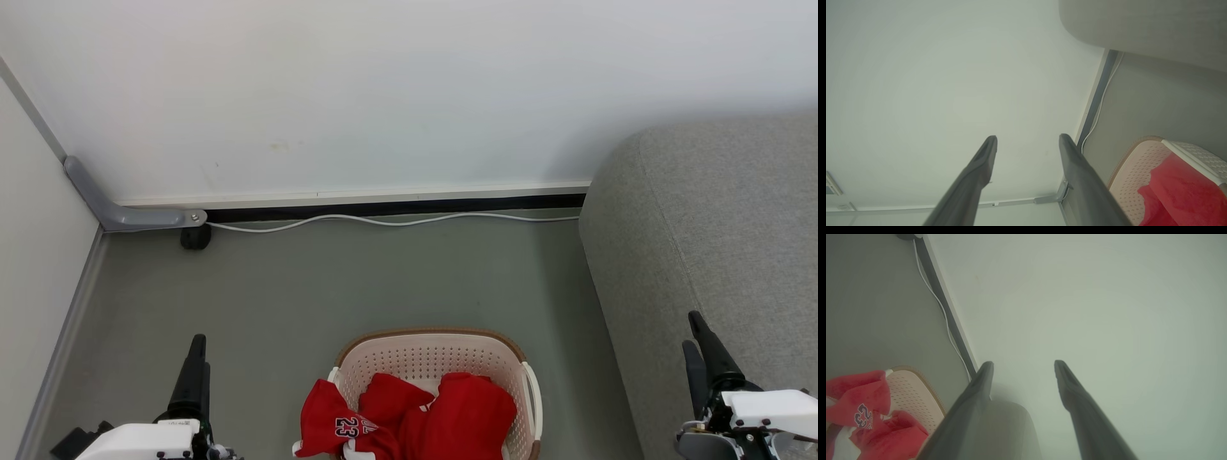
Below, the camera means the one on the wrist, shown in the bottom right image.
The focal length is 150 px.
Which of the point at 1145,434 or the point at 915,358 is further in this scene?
the point at 1145,434

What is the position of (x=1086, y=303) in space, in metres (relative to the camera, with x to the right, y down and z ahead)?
(0.228, -0.195, 0.592)

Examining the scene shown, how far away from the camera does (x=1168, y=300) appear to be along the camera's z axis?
1.766ft

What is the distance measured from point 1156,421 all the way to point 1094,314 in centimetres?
73.6

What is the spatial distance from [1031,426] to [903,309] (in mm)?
705

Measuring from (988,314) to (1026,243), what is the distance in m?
0.31

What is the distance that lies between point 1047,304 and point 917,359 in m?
0.53

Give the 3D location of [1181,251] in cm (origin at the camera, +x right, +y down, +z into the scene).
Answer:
(50.5, -33.0, 46.1)

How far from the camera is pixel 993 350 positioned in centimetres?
77.1

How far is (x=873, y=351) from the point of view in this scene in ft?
1.34

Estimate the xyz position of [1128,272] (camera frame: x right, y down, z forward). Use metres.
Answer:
(0.352, -0.280, 0.518)

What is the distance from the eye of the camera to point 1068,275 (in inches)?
21.74

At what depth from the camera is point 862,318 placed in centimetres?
38.7

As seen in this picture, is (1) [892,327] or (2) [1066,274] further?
(2) [1066,274]

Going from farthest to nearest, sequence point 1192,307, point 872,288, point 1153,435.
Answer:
point 1153,435, point 1192,307, point 872,288

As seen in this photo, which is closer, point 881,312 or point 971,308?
point 881,312

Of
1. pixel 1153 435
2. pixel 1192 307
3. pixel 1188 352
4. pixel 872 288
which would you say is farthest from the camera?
pixel 1153 435

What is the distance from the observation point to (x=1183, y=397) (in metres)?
0.72

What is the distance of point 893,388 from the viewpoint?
1.327 ft

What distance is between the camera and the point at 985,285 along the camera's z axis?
24.09 inches

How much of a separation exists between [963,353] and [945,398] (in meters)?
0.24

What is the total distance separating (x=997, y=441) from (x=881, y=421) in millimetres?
387

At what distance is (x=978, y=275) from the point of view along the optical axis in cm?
59.7
